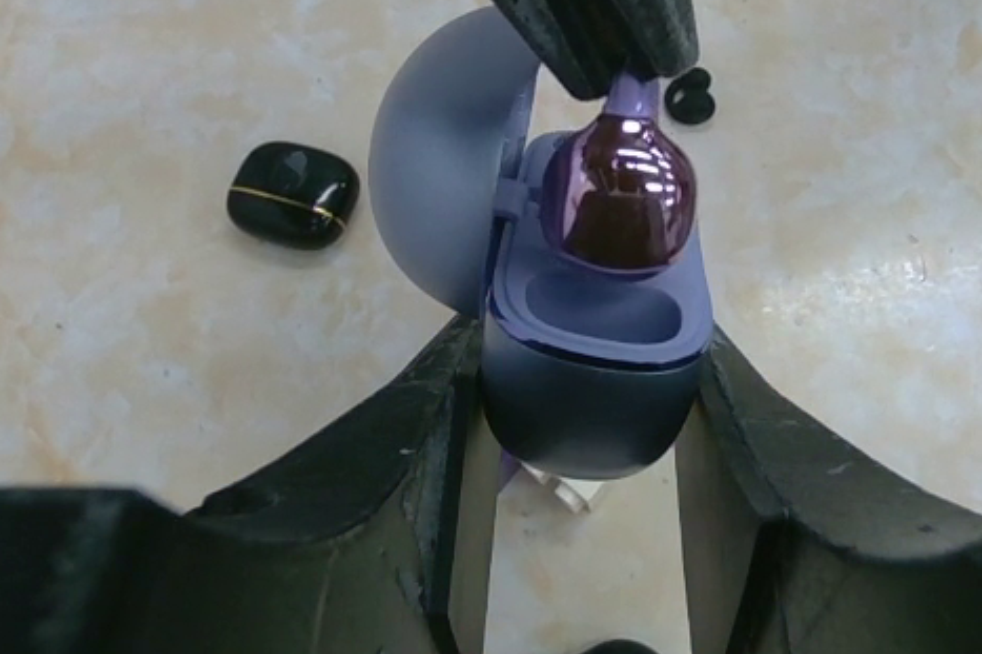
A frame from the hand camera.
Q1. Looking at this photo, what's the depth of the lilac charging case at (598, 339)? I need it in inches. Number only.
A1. 4.1

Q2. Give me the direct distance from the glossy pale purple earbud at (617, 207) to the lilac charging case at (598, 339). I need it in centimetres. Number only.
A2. 1.6

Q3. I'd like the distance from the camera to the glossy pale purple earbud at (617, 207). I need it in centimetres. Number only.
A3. 9.9

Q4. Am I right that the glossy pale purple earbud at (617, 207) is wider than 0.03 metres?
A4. No

